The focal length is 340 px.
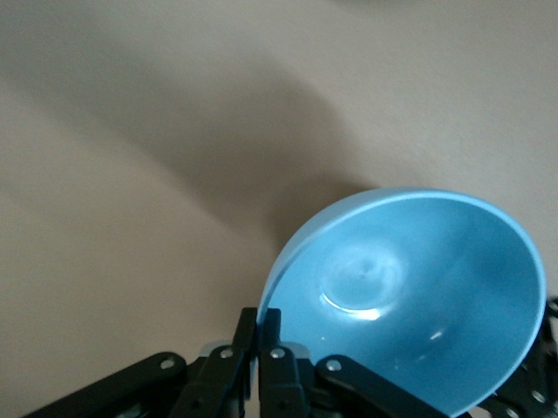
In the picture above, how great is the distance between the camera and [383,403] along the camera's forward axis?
92mm

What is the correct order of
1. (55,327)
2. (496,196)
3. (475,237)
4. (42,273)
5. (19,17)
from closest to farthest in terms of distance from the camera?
(475,237)
(19,17)
(496,196)
(42,273)
(55,327)

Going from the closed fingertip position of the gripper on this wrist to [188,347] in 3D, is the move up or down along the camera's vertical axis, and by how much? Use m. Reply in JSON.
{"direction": "down", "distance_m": 0.089}

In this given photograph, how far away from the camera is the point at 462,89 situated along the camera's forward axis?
265 millimetres

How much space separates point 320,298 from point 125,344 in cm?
28.3

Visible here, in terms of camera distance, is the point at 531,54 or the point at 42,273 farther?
the point at 42,273

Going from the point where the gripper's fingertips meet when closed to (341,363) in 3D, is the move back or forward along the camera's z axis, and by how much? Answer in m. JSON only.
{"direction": "back", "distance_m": 0.054}

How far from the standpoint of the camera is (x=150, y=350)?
0.381 meters

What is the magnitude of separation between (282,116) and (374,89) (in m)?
0.076

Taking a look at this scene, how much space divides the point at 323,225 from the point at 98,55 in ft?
0.783

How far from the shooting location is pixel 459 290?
0.186 meters

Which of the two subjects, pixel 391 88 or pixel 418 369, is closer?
pixel 418 369

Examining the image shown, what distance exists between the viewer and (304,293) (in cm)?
19.4

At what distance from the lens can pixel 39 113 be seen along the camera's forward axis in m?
0.278

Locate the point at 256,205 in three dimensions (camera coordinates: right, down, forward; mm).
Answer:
(-23, -7, 307)

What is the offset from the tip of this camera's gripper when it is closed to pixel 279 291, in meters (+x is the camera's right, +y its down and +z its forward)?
(0.009, -0.021, 0.013)

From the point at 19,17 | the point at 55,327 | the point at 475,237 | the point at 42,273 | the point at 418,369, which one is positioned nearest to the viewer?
the point at 475,237

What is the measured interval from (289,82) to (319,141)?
0.053 meters

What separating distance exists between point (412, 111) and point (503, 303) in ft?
0.540

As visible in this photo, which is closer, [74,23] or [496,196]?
[74,23]

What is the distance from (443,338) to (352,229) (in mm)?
81

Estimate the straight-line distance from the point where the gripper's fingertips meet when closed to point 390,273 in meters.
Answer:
0.087

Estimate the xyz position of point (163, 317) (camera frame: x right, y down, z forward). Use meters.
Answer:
(-0.127, 0.113, 0.361)

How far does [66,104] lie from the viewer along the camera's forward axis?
0.274 m

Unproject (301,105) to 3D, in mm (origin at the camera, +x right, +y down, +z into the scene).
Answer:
(16, -86, 272)

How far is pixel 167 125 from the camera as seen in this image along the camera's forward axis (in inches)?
11.02

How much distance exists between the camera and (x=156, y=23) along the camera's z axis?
25.0cm
